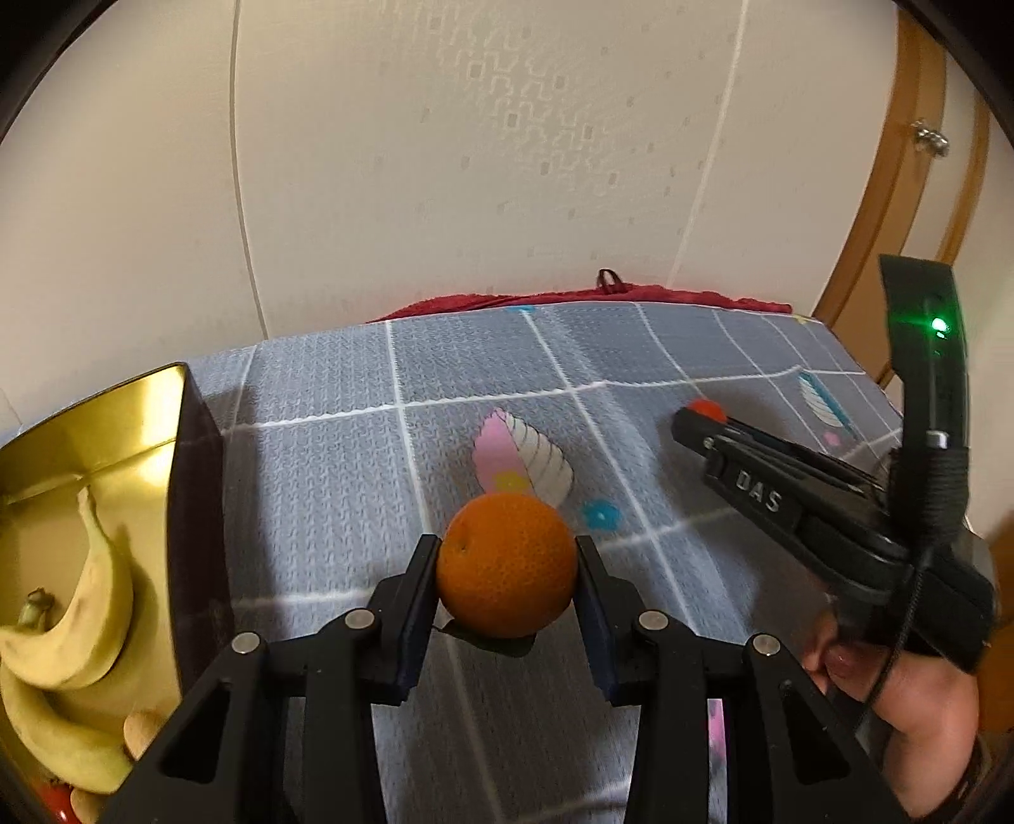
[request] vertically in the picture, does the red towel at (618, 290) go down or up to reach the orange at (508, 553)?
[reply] down
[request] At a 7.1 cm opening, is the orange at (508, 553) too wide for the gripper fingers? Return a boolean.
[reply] false
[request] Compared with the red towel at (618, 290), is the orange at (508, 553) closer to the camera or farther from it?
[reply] closer
